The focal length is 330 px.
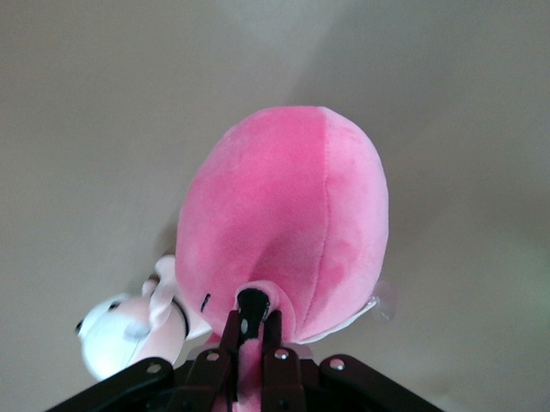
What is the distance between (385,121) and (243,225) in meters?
0.315

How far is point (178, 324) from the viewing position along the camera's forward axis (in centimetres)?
39.6

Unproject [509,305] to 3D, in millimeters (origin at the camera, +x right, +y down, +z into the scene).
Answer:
(365, 154, 517)

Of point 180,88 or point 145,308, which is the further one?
point 180,88

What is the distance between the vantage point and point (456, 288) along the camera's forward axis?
0.507 m

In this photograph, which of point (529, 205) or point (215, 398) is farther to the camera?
point (529, 205)

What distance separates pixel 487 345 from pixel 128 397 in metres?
0.624

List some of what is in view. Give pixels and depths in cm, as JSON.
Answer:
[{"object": "toy", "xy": [292, 223], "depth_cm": 16.1}]

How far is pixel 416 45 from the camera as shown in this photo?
37.9 centimetres

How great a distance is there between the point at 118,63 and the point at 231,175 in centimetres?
31.8

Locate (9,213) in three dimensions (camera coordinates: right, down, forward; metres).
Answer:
(-0.380, 0.008, 0.469)

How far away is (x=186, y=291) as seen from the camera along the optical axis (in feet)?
0.551

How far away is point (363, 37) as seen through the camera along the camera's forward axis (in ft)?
1.237

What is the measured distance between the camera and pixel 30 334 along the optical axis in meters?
0.553

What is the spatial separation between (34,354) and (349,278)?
2.124 ft

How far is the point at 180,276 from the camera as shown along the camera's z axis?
0.173 m

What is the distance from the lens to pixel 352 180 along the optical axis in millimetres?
168

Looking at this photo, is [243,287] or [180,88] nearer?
[243,287]
